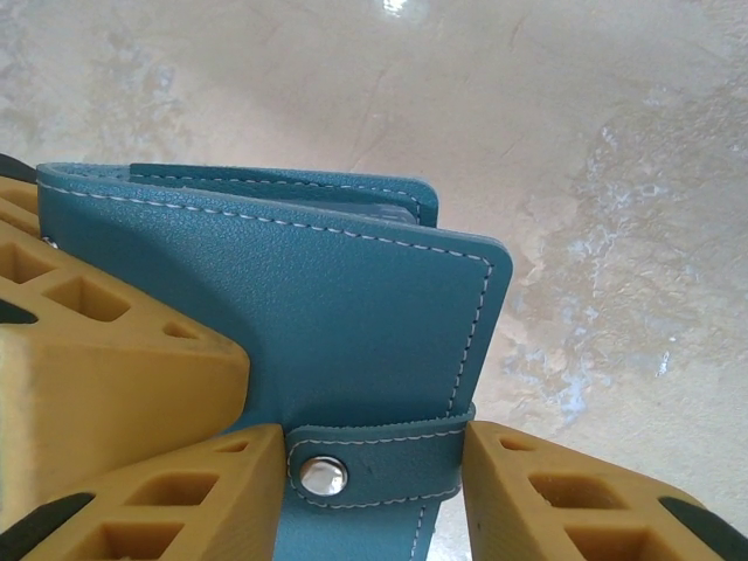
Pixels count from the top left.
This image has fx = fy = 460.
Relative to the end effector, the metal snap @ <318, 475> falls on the left.
